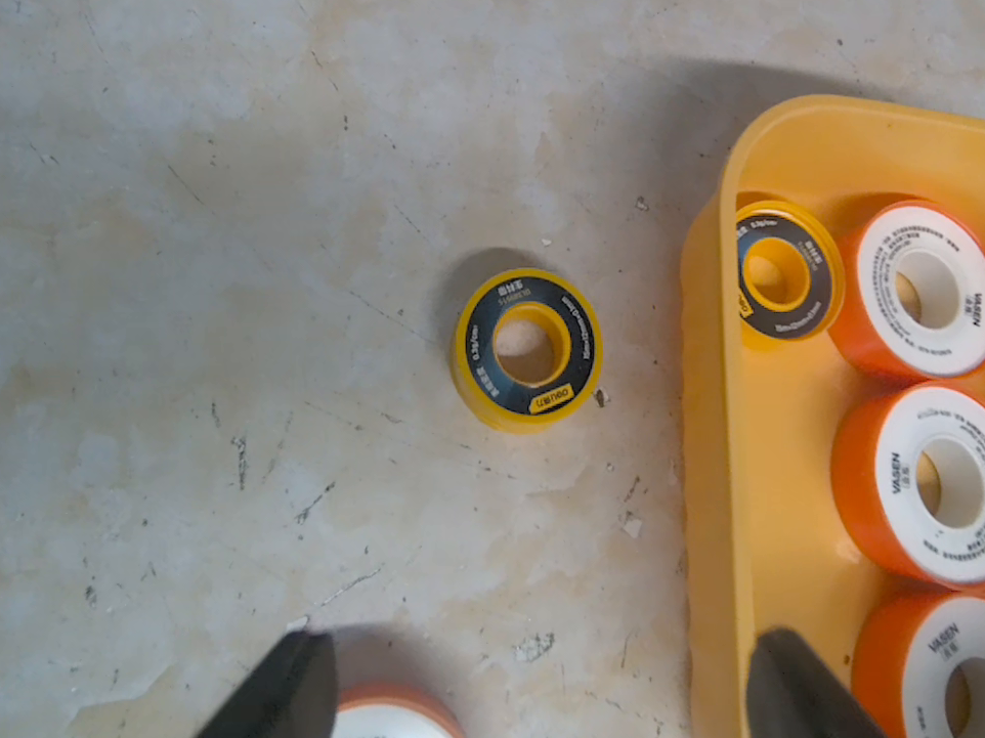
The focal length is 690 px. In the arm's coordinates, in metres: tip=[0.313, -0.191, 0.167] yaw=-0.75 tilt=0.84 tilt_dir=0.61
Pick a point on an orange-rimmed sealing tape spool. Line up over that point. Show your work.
Orange-rimmed sealing tape spool: pixel (929, 469)
Where the gripper would land: (458, 587)
Offset right in the picture ≈ 0.179 m
Offset up in the picture ≈ 0.038 m
Picture right, in the arm's axes = (cos(yaw), sin(yaw)) = (cos(-0.75), sin(-0.75)) = (0.732, -0.682)
Picture up, in the arm's axes = (-sin(yaw), cos(yaw)) = (0.682, 0.732)
Move = offset right × picture right + offset up × picture up = 0.179 × (0.732, -0.682) + 0.038 × (0.682, 0.732) = (0.157, -0.094) m
Target = tip + move = (0.313, -0.191) + (0.157, -0.094) = (0.470, -0.285) m
Distance to move = √(0.157² + (-0.094)²) = 0.183 m
Lined up already (within 0.02 m)? 0.183 ≥ 0.02, so no
